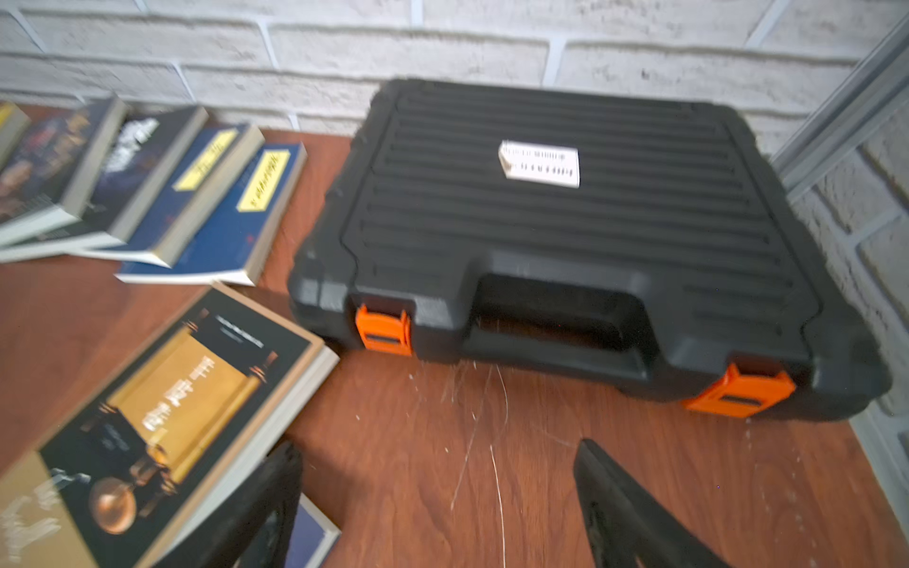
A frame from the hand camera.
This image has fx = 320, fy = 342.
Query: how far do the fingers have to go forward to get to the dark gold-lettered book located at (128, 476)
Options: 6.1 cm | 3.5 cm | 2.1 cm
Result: 6.1 cm
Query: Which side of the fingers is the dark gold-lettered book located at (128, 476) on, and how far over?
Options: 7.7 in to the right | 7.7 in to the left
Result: 7.7 in to the left
